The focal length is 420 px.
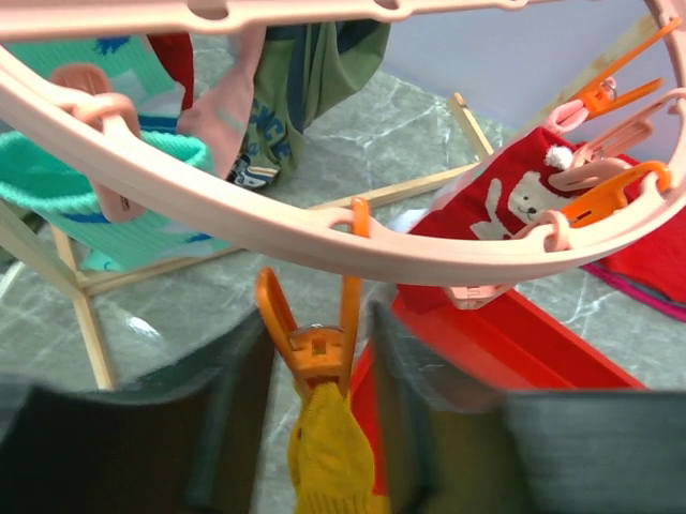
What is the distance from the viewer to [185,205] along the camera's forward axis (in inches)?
3.47

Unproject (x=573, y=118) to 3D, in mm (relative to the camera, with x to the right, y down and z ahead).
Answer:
(139, -85, 249)

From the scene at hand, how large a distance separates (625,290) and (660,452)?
761mm

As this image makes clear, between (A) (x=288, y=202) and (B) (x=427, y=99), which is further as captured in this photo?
(B) (x=427, y=99)

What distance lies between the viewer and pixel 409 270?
0.10m

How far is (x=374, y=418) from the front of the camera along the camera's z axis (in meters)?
0.49

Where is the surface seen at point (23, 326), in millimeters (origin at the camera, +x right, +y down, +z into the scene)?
(-326, 68, 425)

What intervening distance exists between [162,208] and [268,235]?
0.02 meters

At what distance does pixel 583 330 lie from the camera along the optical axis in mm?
618

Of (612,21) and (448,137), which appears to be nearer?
(612,21)

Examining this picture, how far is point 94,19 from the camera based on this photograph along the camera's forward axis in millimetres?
101

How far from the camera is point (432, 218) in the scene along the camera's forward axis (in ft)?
1.10

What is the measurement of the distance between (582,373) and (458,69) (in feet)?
1.58

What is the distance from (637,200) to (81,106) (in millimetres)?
165

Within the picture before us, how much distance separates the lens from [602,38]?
1.828 ft

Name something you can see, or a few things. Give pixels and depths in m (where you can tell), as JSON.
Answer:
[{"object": "orange clip", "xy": [316, 338], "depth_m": 0.127}, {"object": "orange-yellow sock", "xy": [327, 450]}]

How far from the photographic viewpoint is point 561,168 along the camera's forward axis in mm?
229

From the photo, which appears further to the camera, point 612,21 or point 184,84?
point 612,21
